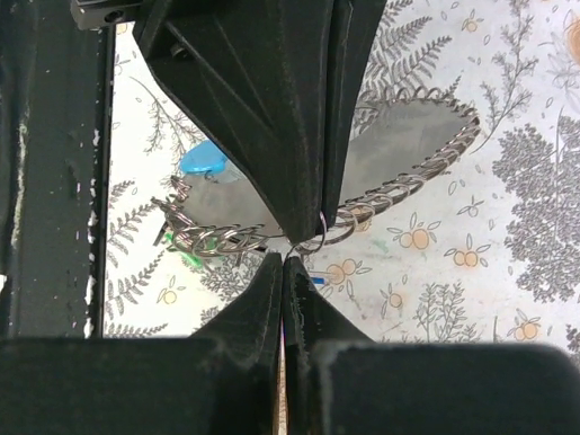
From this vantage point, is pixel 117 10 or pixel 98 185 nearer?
pixel 117 10

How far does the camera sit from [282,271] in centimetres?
13.0

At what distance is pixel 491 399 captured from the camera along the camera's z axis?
1.26 inches

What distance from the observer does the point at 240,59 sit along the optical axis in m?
0.125

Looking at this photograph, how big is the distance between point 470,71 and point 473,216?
101 mm

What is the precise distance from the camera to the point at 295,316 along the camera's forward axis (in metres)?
0.093

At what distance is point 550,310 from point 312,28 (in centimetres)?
27.2

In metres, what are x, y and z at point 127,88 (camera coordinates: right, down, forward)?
(-0.101, -0.080, 0.271)

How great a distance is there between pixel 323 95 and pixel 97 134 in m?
0.195

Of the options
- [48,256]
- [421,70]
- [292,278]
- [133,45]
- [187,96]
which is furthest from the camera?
[421,70]

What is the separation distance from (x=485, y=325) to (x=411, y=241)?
0.236 ft

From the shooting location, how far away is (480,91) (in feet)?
0.987

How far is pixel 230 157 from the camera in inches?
5.74

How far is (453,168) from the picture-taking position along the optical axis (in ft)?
0.959

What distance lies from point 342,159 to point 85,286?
0.623 ft

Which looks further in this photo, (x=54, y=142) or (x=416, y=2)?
(x=416, y=2)

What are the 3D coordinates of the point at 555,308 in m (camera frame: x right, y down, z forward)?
(0.176, 0.060, 0.291)

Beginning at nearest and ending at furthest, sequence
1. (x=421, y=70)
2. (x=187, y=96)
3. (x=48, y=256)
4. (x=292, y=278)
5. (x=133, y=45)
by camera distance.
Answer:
(x=292, y=278), (x=187, y=96), (x=48, y=256), (x=133, y=45), (x=421, y=70)

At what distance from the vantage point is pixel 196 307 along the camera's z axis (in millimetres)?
263

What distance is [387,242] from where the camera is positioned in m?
0.281

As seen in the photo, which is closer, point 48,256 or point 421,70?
point 48,256

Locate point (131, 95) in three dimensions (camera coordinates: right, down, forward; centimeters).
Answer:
(-9.9, -7.6, 27.1)
